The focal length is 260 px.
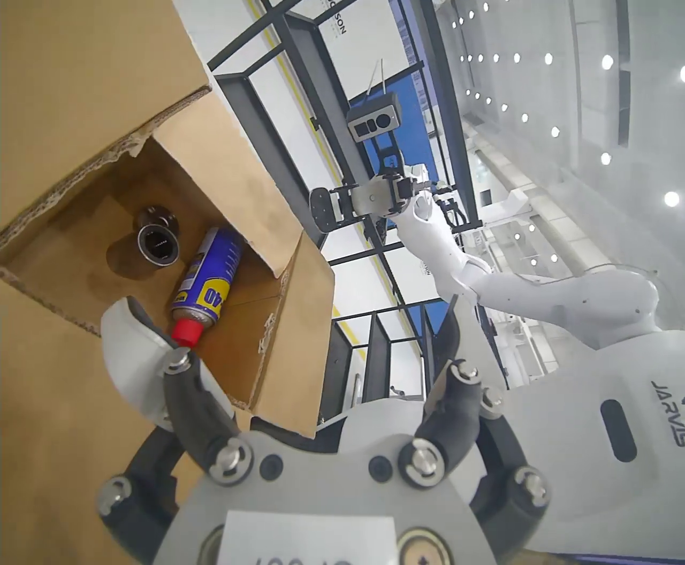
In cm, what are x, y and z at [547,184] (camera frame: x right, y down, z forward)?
(390.4, -181.8, 433.4)

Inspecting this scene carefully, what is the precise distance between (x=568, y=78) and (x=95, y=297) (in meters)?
5.640

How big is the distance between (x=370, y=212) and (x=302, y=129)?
8.989ft

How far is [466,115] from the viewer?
506.3cm

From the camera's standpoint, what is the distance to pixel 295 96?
260.8 centimetres

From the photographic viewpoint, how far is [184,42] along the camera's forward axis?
262 millimetres

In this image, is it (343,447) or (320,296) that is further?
(343,447)

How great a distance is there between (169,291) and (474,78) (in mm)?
6567

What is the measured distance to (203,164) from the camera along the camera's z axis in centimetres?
28.4

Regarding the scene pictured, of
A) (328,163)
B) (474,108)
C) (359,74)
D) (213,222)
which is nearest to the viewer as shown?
(213,222)

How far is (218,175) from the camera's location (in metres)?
0.302

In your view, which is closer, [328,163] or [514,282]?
[514,282]

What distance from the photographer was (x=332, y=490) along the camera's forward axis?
0.052 metres

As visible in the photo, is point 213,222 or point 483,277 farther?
point 483,277

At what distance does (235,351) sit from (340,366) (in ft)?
5.650

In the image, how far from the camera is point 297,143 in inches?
97.92

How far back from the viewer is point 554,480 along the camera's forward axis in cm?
27.7

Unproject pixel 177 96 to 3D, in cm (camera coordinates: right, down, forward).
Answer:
(-15.4, -19.7, 25.2)

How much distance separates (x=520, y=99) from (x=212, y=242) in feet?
20.435

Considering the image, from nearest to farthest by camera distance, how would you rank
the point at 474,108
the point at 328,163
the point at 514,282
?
the point at 514,282 < the point at 328,163 < the point at 474,108

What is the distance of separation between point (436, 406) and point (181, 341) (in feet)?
1.102

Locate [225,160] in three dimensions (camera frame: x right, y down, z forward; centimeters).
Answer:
(-12.7, -15.8, 31.5)

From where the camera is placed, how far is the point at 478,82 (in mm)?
4638
